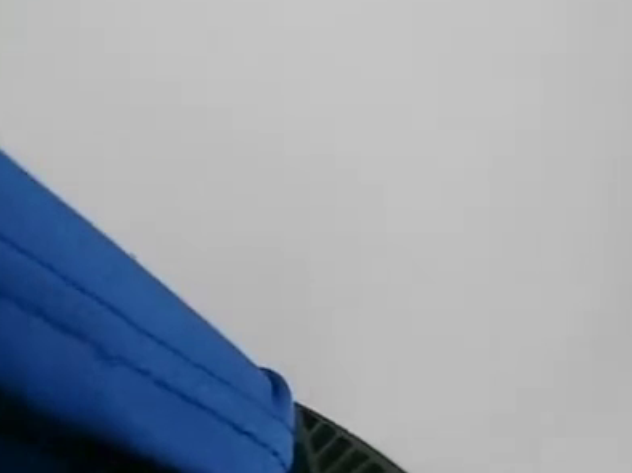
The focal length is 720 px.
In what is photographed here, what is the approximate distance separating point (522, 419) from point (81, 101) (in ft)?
1.18

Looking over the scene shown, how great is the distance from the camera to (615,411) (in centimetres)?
49.3

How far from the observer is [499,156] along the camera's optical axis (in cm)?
48.0

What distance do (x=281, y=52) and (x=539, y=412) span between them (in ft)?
0.98

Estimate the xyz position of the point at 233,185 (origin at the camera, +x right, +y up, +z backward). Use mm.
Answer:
(-53, 33, -472)

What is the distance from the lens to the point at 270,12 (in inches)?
18.30

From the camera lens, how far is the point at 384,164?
0.48 m

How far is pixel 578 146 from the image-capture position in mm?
482

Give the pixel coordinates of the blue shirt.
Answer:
(7, 382)

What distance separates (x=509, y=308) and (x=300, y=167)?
0.17m

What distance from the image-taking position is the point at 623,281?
0.49 meters

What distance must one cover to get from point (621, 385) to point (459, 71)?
241mm

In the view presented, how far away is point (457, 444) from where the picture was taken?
49.1cm

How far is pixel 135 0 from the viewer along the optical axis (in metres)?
0.46

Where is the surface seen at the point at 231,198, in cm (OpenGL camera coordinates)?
(-5.5, 2.5, -47.2)
